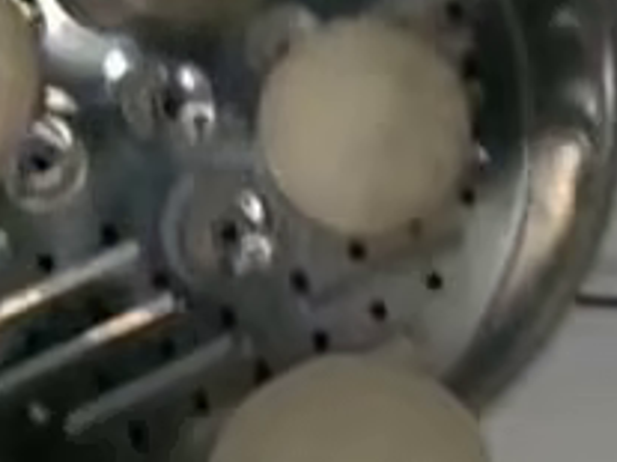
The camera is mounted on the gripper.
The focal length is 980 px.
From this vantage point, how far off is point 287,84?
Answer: 34.5 centimetres
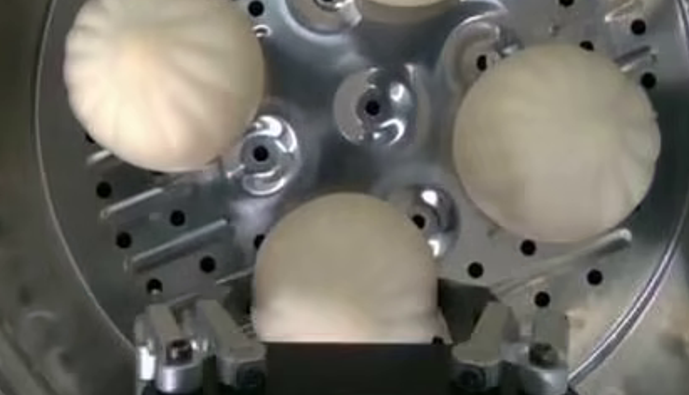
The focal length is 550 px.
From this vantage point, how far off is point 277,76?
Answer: 23.0 centimetres
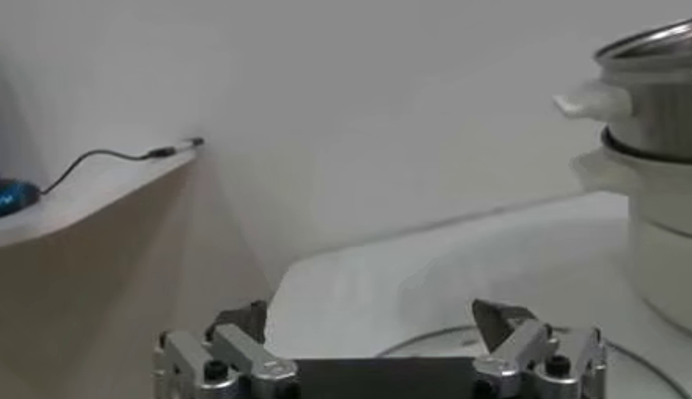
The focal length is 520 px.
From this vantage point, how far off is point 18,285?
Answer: 88.9 centimetres
